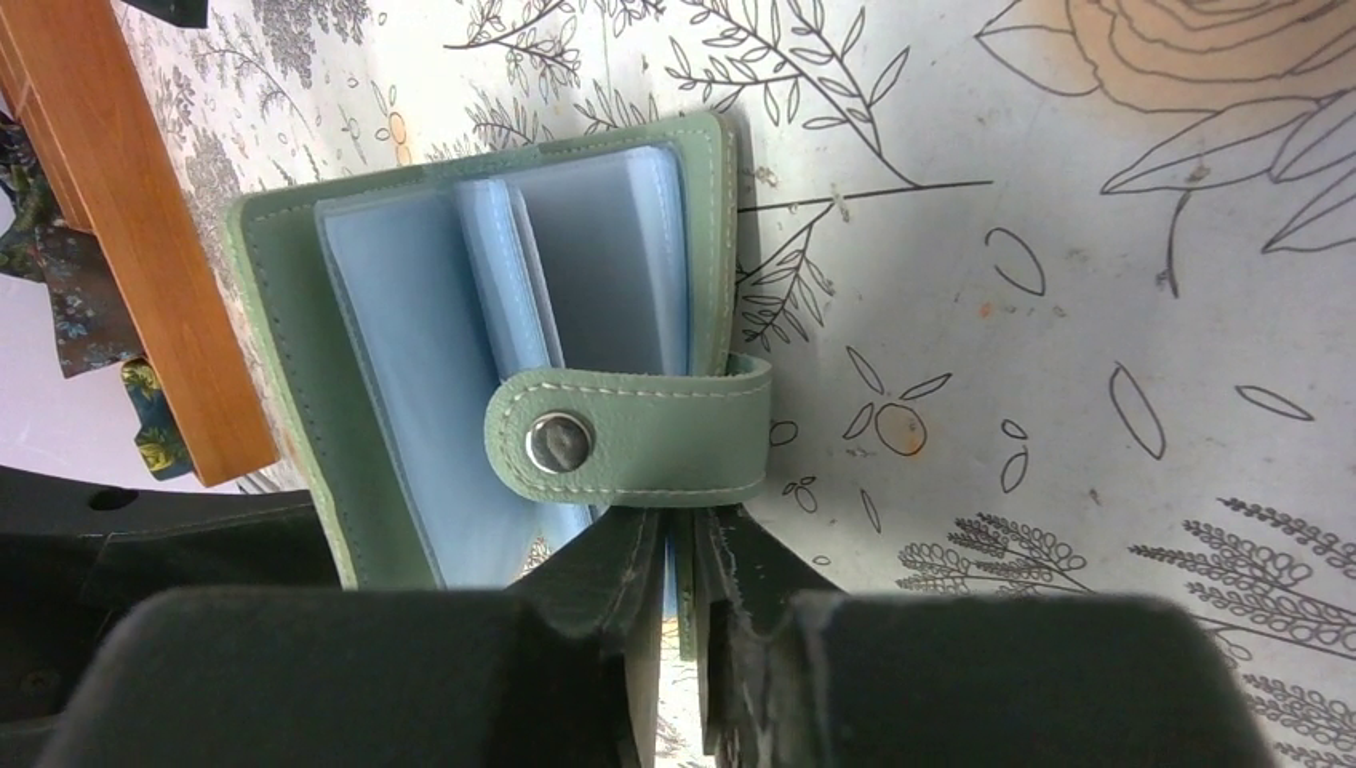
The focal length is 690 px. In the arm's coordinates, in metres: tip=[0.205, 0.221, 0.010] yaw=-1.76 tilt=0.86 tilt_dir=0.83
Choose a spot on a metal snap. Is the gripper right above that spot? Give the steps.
Metal snap: at (557, 436)
Going straight down, the gripper lands at: (702, 464)
Gap right in the image ≈ 0.011 m, ignoring height (the point only appears left of the landing spot because of the viewpoint)
Gap up in the image ≈ 0.031 m
Image right, in the arm's axes = (cos(yaw), sin(yaw)) = (cos(-1.76), sin(-1.76)) = (-0.188, -0.982)
Image up, in the arm's axes = (-sin(yaw), cos(yaw)) = (0.982, -0.188)
Move = gap right · image right + gap up · image up = 0.011 · (-0.188, -0.982) + 0.031 · (0.982, -0.188) = (0.028, -0.017) m
Goal = tip + move = (0.205, 0.221) + (0.028, -0.017) = (0.233, 0.204) m
Length of the move = √(0.028² + (-0.017)²) = 0.033 m
Lined up (within 0.02 m)? 0.033 ≥ 0.02, so no
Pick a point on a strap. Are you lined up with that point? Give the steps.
Strap: at (600, 439)
Going straight down, the gripper lands at: (702, 464)
Gap right in the image ≈ 0.016 m, ignoring height (the point only appears left of the landing spot because of the viewpoint)
Gap up in the image ≈ 0.029 m
Image right, in the arm's axes = (cos(yaw), sin(yaw)) = (cos(-1.76), sin(-1.76)) = (-0.188, -0.982)
Image up, in the arm's axes = (-sin(yaw), cos(yaw)) = (0.982, -0.188)
Move = gap right · image right + gap up · image up = 0.016 · (-0.188, -0.982) + 0.029 · (0.982, -0.188) = (0.025, -0.021) m
Goal = tip + move = (0.205, 0.221) + (0.025, -0.021) = (0.230, 0.200) m
Length of the move = √(0.025² + (-0.021)²) = 0.033 m
Lined up (within 0.02 m)? 0.033 ≥ 0.02, so no
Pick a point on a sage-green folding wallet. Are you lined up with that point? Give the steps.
Sage-green folding wallet: at (392, 312)
Going straight down, the gripper lands at: (702, 464)
Gap right in the image ≈ -0.019 m
Gap up in the image ≈ 0.044 m
Image right, in the arm's axes = (cos(yaw), sin(yaw)) = (cos(-1.76), sin(-1.76)) = (-0.188, -0.982)
Image up, in the arm's axes = (-sin(yaw), cos(yaw)) = (0.982, -0.188)
Move = gap right · image right + gap up · image up = -0.019 · (-0.188, -0.982) + 0.044 · (0.982, -0.188) = (0.047, 0.010) m
Goal = tip + move = (0.205, 0.221) + (0.047, 0.010) = (0.252, 0.231) m
Length of the move = √(0.047² + 0.010²) = 0.048 m
Lined up (within 0.02 m)? 0.048 ≥ 0.02, so no
